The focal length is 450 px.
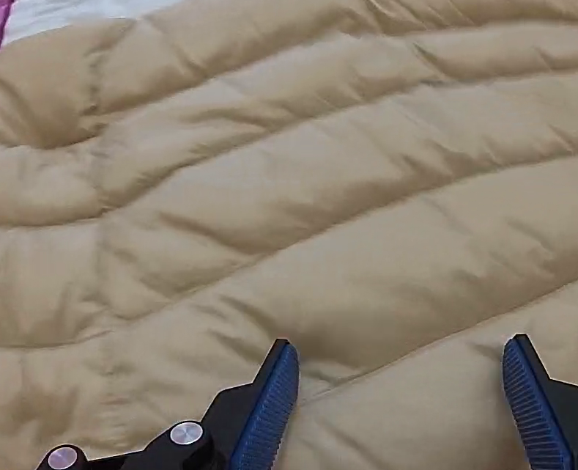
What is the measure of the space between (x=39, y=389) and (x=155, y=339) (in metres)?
0.051

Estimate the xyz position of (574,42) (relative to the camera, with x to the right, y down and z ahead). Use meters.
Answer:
(0.134, -0.098, 0.171)

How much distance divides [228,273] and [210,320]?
0.017m

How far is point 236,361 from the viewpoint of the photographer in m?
0.127

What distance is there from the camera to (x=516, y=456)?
103 mm

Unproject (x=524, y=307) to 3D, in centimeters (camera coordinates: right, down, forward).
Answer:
(7.4, 2.4, 12.6)

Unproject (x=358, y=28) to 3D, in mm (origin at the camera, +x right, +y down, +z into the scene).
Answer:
(27, -93, 185)

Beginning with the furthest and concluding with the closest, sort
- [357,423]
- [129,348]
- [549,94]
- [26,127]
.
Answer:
[26,127]
[549,94]
[129,348]
[357,423]

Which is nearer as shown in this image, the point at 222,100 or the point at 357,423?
the point at 357,423

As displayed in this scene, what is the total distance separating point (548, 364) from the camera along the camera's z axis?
0.113 metres

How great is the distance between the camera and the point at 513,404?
0.098 m

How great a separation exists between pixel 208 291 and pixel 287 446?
0.175 feet

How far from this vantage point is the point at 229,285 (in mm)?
139

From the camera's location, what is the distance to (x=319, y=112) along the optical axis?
16.6 centimetres

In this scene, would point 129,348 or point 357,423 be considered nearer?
point 357,423

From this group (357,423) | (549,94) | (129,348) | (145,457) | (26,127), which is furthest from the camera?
(26,127)

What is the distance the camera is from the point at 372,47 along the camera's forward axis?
17.6cm

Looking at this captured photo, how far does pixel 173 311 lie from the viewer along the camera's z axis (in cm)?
13.8

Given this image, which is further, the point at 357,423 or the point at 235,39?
the point at 235,39

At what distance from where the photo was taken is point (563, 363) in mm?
112

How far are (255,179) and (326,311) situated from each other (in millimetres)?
52

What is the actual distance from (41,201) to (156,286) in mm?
69

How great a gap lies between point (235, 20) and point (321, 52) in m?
0.046
